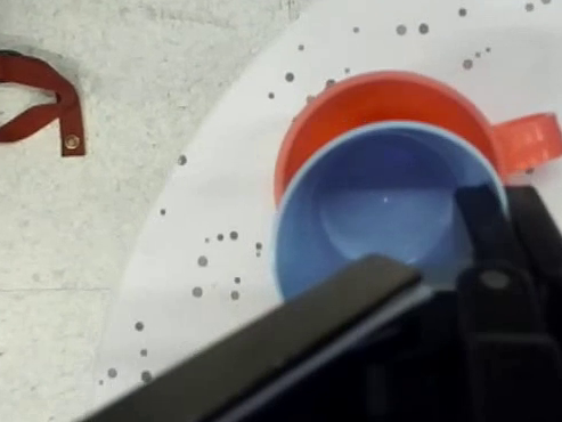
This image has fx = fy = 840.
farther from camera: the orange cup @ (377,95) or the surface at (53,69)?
I think the surface at (53,69).
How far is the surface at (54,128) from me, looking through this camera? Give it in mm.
Roughly 852mm.
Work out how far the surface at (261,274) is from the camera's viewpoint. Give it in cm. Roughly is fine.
25cm, roughly.
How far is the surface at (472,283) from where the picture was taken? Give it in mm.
It's about 126mm away.
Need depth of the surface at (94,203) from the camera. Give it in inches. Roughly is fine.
About 34in from the camera.
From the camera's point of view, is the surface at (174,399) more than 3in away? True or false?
True.
